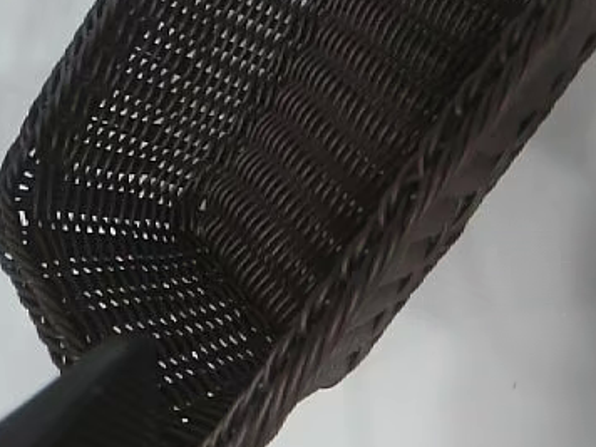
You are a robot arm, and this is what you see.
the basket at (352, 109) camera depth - 34 centimetres
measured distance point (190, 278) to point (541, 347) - 15 centimetres
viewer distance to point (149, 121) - 36 centimetres
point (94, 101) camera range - 35 centimetres
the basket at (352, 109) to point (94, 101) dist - 10 centimetres
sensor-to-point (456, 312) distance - 30 centimetres
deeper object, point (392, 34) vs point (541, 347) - point (392, 34)
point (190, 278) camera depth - 36 centimetres
